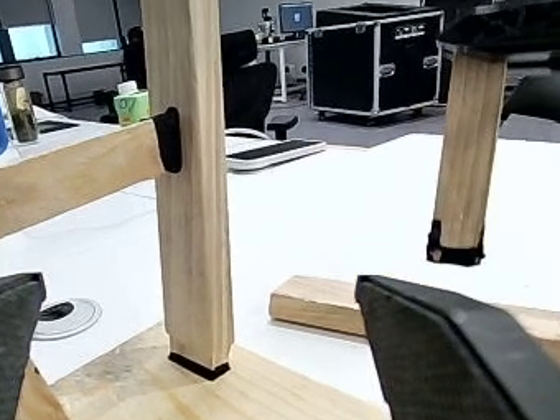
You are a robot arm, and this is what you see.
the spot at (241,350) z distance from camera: 0.26 metres.
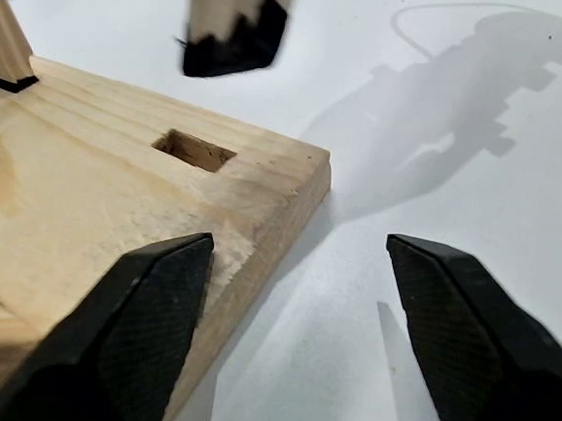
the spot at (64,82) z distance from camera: 0.18 metres.
